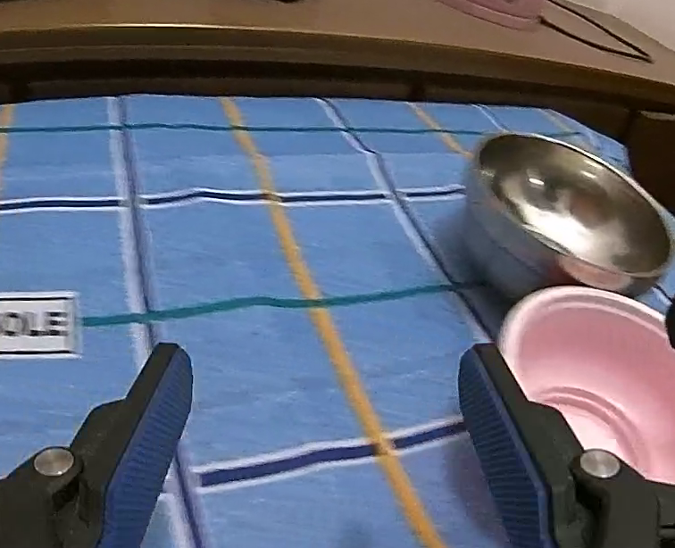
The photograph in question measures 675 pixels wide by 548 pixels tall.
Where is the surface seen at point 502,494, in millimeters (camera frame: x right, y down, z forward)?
(29, 40, 89)

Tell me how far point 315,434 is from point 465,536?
0.070 meters

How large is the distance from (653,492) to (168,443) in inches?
3.45

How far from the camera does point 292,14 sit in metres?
0.432

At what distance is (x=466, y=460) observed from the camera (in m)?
0.209

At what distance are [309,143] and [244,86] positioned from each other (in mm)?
100

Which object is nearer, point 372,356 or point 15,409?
point 15,409

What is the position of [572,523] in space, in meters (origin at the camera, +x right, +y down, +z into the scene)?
(0.034, 0.037, 0.069)

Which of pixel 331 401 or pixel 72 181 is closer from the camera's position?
pixel 331 401

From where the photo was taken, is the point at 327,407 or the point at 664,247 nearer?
the point at 327,407

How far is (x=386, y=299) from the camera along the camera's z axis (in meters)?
0.269

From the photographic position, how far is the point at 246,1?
17.23 inches

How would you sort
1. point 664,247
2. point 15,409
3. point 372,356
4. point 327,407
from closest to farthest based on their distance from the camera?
point 15,409
point 327,407
point 372,356
point 664,247

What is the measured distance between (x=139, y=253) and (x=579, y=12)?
83.6cm

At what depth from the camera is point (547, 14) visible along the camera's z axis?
2.307ft

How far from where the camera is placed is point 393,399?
0.739 feet

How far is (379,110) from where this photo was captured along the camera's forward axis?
16.55 inches

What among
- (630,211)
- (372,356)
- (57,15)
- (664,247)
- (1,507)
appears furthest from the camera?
(57,15)

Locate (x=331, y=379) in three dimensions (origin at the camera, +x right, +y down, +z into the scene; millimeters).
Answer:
(-2, 44, 226)

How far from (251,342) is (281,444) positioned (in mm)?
50

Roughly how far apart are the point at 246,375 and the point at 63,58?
28.2cm

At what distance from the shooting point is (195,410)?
0.200 meters

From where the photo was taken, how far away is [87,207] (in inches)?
10.35
